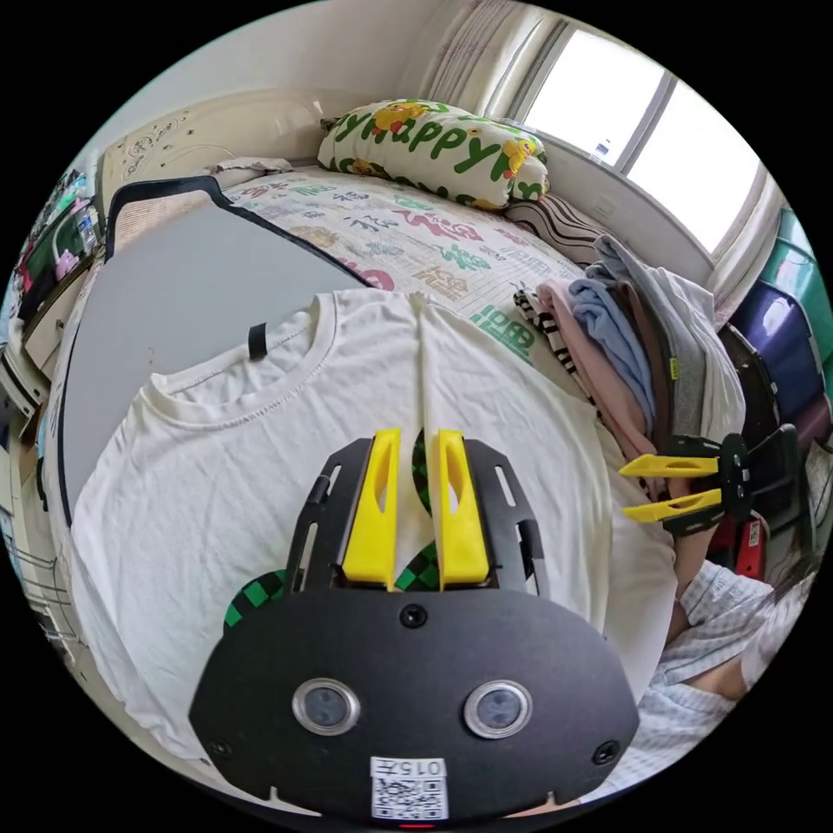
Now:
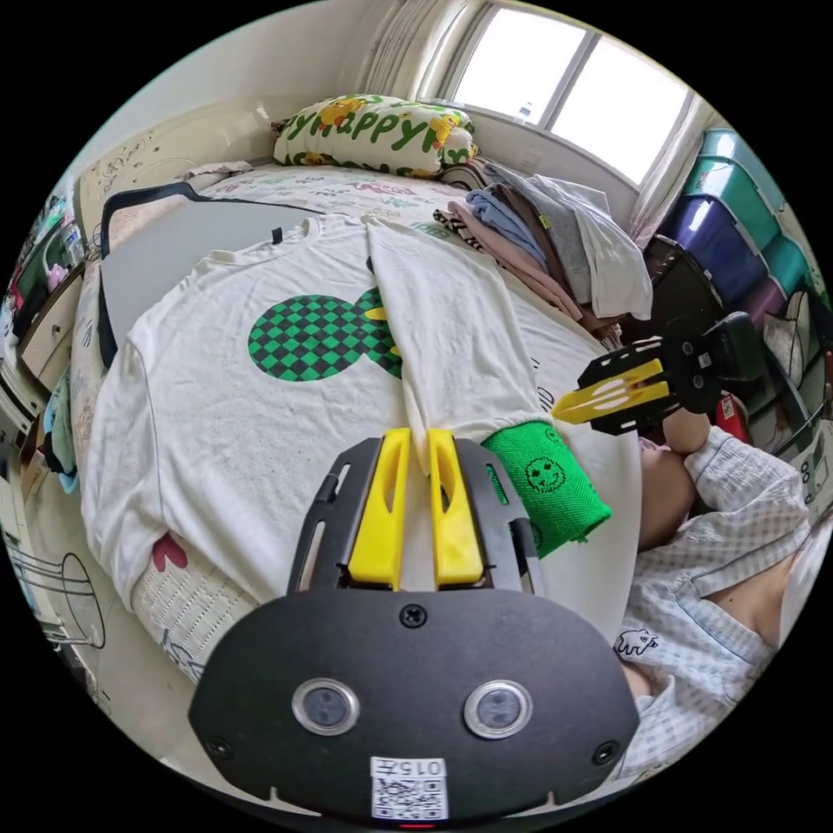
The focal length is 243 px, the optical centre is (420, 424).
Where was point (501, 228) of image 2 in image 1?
[611, 352]
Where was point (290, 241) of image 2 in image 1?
[281, 359]
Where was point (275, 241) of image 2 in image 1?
[255, 357]
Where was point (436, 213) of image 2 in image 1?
[519, 294]
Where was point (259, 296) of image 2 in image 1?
[221, 544]
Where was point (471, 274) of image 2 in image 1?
[571, 474]
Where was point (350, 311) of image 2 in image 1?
hidden
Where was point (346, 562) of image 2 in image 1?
on the gripper
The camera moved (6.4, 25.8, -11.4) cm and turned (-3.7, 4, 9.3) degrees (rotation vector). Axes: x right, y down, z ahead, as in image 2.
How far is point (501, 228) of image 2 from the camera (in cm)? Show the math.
Same point in image 1: (611, 352)
Lens distortion: too large to triangulate
Estimated depth ≈ 41.4 cm
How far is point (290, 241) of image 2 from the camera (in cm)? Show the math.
Same point in image 1: (281, 359)
Lens distortion: too large to triangulate
Estimated depth ≈ 30.8 cm
